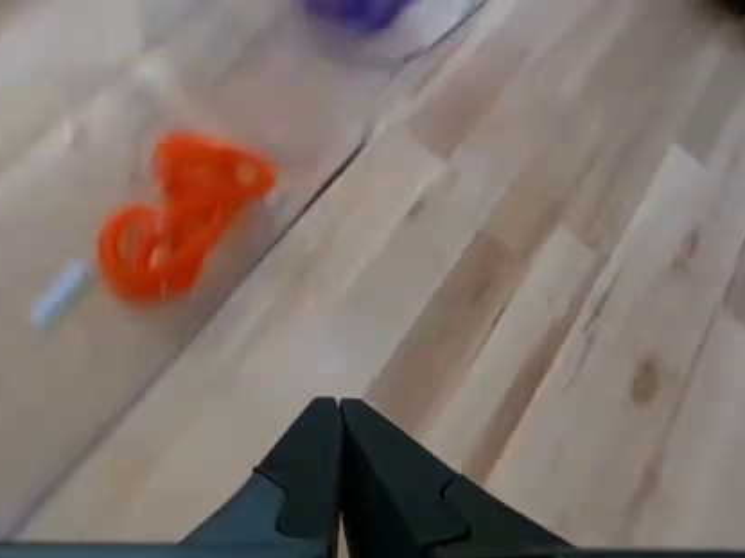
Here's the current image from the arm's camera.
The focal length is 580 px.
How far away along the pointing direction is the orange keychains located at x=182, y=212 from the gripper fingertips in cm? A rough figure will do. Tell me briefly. About 22 centimeters along the axis.
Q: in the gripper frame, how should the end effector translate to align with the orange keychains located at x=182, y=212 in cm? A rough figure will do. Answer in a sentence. Slide 7 centimeters to the left and 1 centimeter up.
